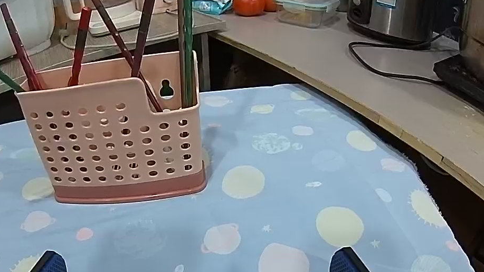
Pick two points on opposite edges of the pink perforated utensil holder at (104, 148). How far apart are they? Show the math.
Physical size ≈ 16.0 cm
Opposite edges: (102, 61), (121, 201)
Size in pixels = √((121 − 102)² + (201 − 61)²) = 141 px
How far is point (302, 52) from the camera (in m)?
0.613
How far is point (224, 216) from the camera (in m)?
0.340
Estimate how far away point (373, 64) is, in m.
0.567
